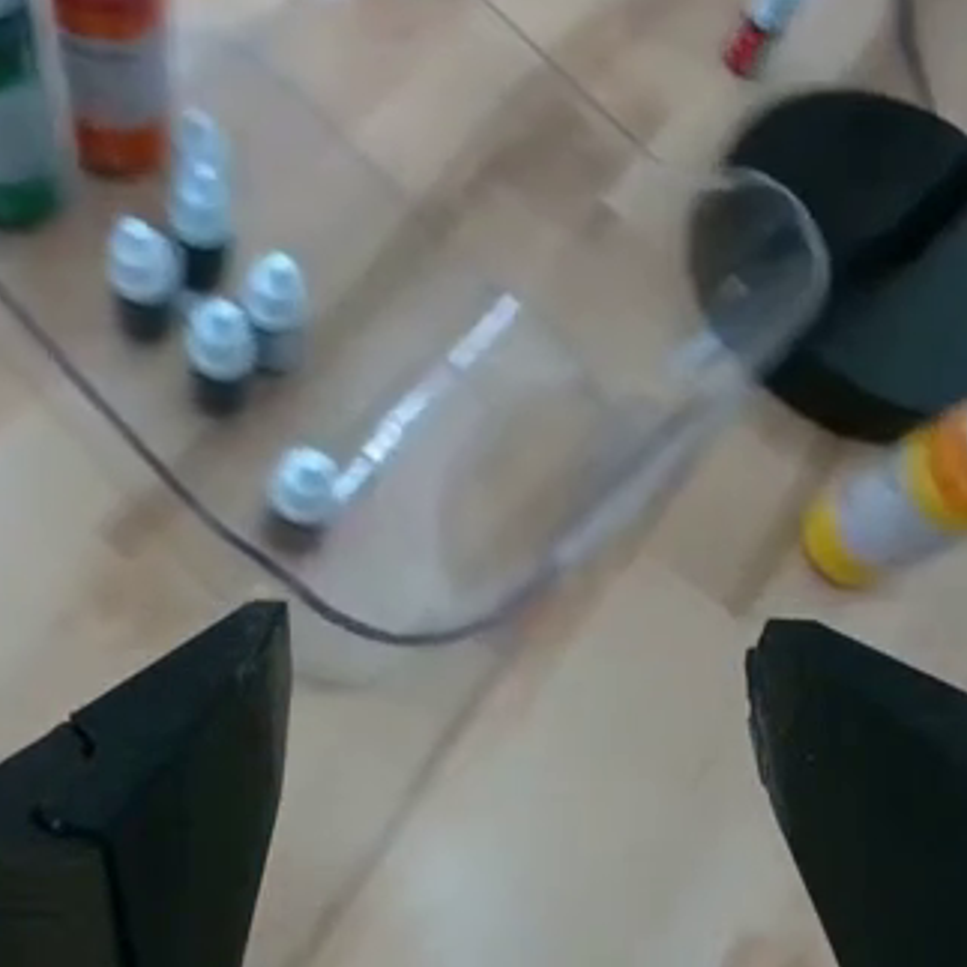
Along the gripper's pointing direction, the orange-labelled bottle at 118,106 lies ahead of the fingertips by 225 mm.
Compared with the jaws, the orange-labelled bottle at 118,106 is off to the left.
